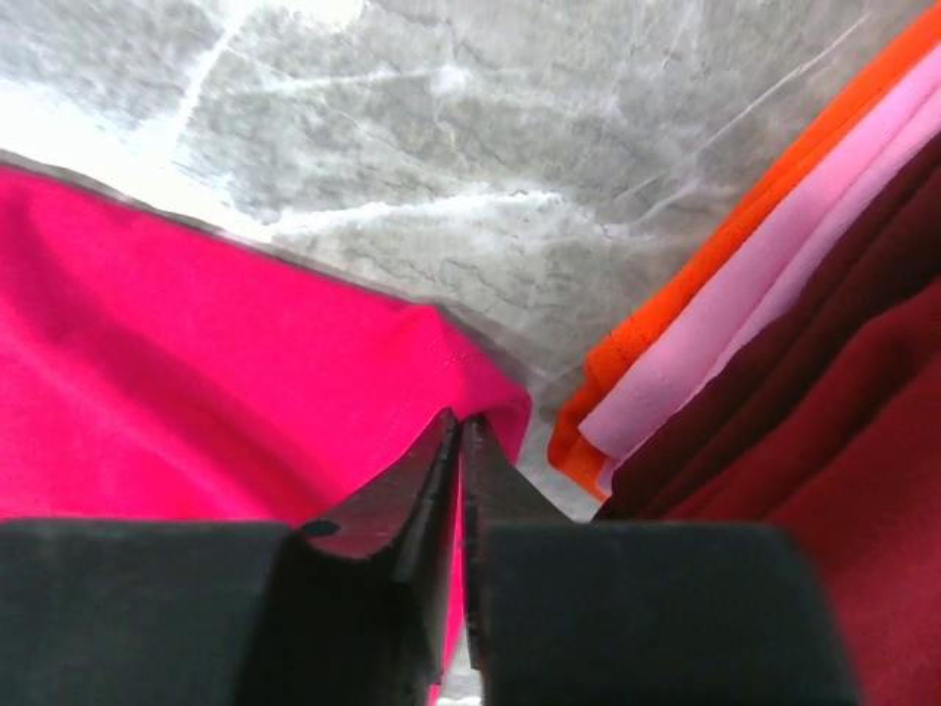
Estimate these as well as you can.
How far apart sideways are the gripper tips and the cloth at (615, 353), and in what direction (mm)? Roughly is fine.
Right: 38 millimeters
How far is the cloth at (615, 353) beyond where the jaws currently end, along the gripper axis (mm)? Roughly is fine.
10 millimeters
